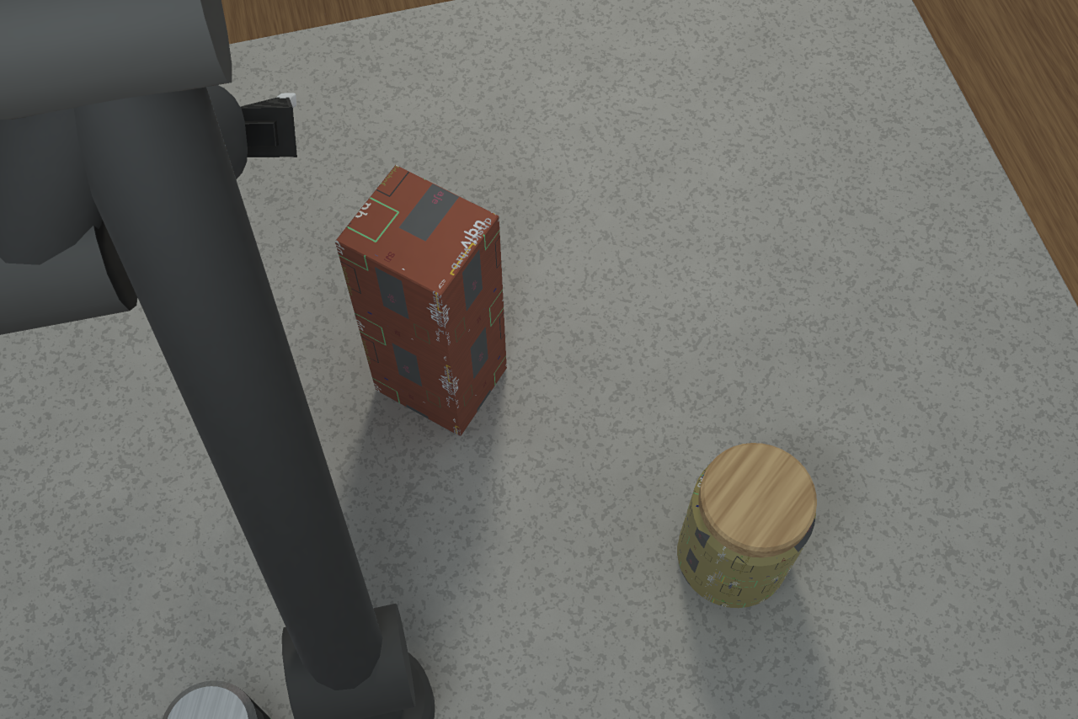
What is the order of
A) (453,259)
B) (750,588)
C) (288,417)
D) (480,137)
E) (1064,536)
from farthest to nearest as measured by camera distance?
(480,137) > (1064,536) > (750,588) > (453,259) > (288,417)

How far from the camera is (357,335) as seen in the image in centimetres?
91.5

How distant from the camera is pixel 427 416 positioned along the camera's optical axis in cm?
87.8

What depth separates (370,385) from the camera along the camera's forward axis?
0.90 metres

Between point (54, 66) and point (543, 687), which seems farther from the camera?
point (543, 687)

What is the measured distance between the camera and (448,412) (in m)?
0.85

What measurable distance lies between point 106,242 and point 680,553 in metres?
0.50

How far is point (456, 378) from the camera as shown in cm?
80.0

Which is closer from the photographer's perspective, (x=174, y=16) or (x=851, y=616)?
(x=174, y=16)

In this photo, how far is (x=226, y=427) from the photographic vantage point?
18.12 inches

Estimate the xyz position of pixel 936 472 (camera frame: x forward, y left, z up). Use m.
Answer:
(0.864, -0.285, -0.081)

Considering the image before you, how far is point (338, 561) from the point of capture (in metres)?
0.56

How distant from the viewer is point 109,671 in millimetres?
798

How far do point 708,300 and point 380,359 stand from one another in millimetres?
262

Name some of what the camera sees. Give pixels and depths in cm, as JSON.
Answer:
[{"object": "box", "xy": [427, 296], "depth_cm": 70.7}]

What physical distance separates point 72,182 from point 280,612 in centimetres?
28.8

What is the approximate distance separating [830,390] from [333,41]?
51.9 centimetres

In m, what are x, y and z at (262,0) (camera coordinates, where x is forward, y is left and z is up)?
(2.256, 0.518, 0.672)
